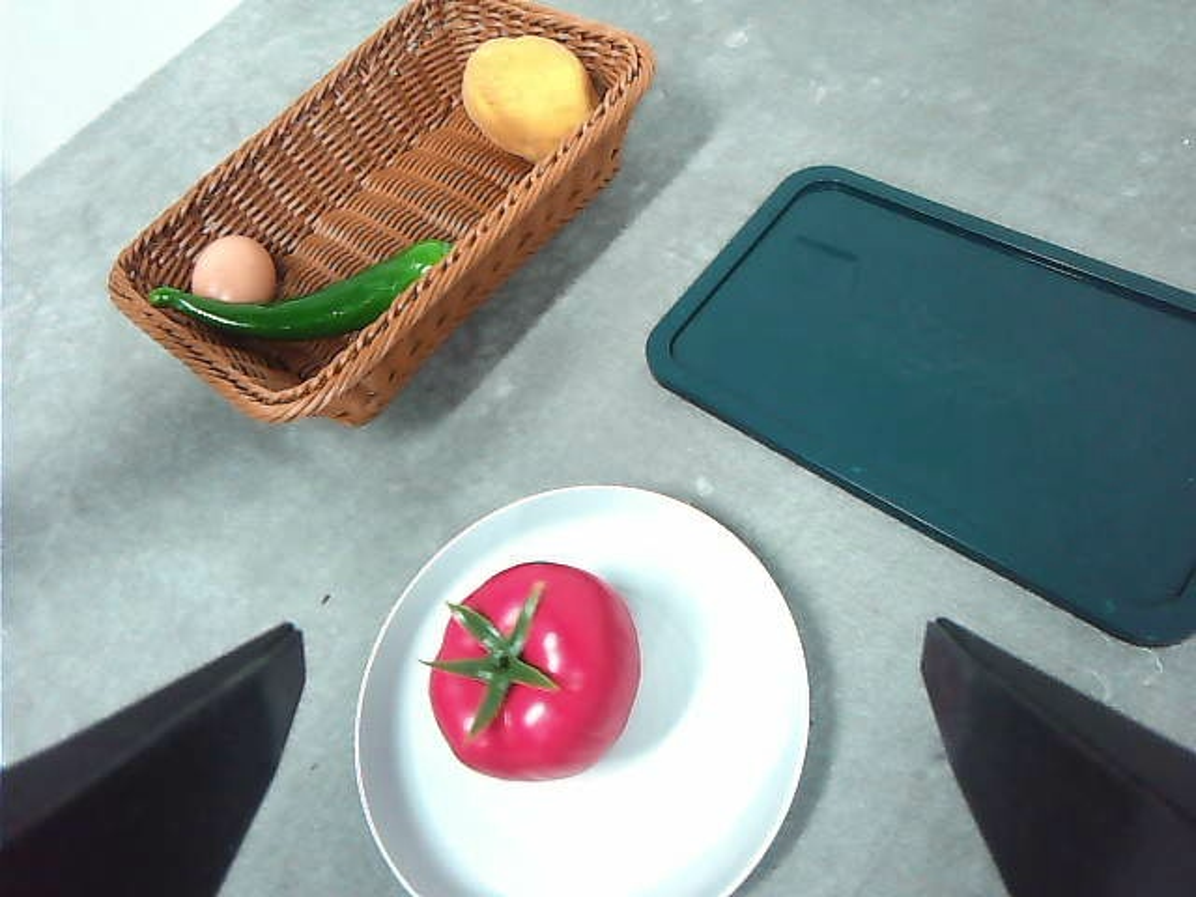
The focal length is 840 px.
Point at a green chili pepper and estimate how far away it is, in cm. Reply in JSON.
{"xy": [307, 307], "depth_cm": 45.6}
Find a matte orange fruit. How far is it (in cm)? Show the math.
Location: (527, 96)
Opposite edges: (481, 132), (569, 51)
Apparent span = sqrt((569 - 481)^2 + (132 - 51)^2) = 120 px
Real span ≈ 6.7 cm
Depth = focal length * real span / apparent span = 840 * 6.7 / 120 = 46.9 cm
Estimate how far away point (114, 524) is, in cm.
45.9
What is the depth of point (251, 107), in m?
0.635
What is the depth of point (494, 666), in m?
0.299
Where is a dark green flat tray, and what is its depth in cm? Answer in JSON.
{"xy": [974, 393], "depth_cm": 38.2}
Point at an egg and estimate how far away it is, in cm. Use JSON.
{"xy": [232, 268], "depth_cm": 47.1}
